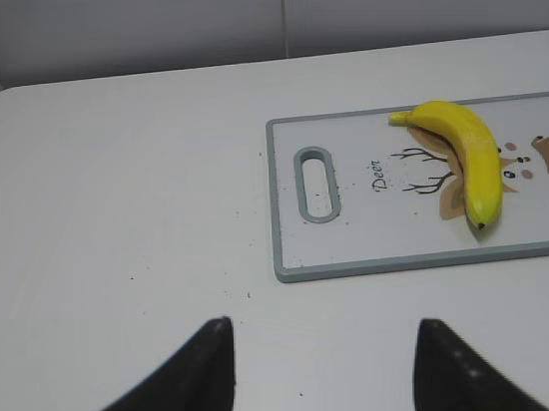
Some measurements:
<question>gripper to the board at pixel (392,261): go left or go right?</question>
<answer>With respect to the fingers, the board at pixel (392,261) is located on the right.</answer>
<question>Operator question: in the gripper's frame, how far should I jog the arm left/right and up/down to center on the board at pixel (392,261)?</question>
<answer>The sideways and vertical offset from the gripper's axis to the board at pixel (392,261) is 6.3 centimetres to the right and 10.5 centimetres down.</answer>
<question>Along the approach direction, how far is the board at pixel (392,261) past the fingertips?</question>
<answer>Counting only the direction the gripper points, the board at pixel (392,261) is ahead of the jaw tips by 28.5 centimetres.</answer>
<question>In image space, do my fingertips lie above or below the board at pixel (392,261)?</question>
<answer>In the image, the fingertips are below the board at pixel (392,261).</answer>
